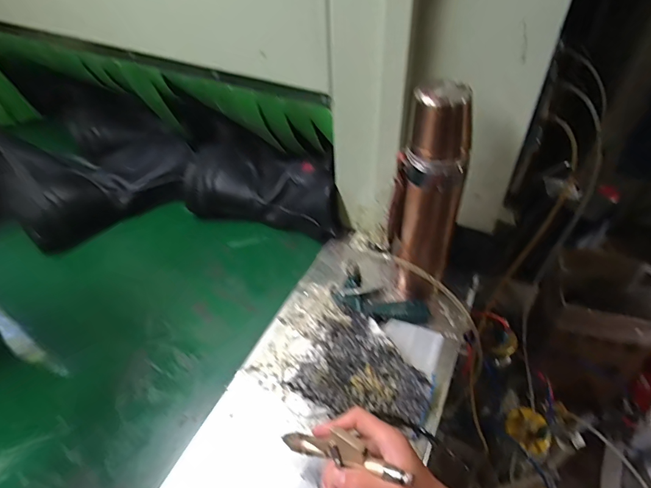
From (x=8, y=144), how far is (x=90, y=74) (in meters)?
0.172

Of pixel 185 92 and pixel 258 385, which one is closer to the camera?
pixel 258 385

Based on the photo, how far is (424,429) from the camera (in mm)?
436

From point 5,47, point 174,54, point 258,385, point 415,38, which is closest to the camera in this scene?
point 415,38

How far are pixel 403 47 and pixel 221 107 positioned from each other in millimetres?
341

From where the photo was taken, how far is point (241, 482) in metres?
0.420

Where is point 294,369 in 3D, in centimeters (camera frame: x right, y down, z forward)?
(-3.4, 15.0, 49.9)

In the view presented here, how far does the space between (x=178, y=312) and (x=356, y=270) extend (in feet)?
0.814

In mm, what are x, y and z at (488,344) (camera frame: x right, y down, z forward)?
(427, 263, 1035)

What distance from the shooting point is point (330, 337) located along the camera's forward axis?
52.1 cm

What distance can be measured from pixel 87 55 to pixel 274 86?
0.338 m

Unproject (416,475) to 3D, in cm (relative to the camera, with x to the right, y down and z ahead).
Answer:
(7.7, 19.6, 33.7)

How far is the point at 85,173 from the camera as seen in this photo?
736 millimetres

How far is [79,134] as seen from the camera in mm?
807

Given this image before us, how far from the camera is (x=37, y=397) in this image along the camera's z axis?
0.509 metres

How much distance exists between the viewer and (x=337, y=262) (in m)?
0.633

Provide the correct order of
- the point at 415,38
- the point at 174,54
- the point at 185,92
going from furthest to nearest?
the point at 185,92, the point at 174,54, the point at 415,38

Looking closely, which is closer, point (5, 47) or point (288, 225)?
point (288, 225)

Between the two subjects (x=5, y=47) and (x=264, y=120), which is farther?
(x=5, y=47)

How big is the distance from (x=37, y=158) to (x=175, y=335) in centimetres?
41.0

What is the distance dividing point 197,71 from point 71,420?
18.25 inches

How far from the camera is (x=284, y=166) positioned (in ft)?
2.319

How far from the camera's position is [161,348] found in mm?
556
